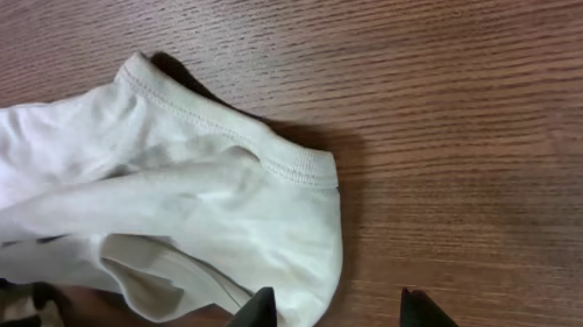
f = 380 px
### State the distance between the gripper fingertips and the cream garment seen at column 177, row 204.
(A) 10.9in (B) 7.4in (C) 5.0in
C

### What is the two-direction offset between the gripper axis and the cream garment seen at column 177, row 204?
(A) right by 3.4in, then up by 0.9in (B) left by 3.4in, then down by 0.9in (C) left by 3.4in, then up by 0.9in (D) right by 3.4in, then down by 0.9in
B

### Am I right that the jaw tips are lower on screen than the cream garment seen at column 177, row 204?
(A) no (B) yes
B

